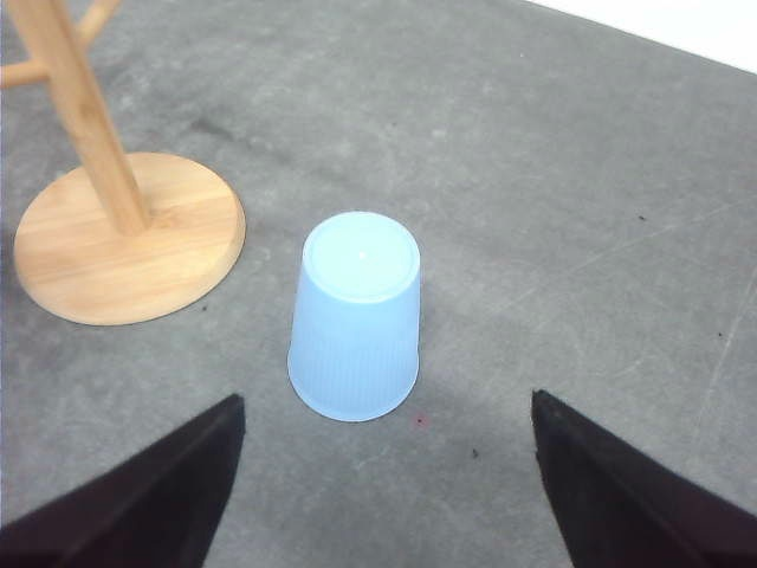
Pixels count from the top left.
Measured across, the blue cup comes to 65 mm.
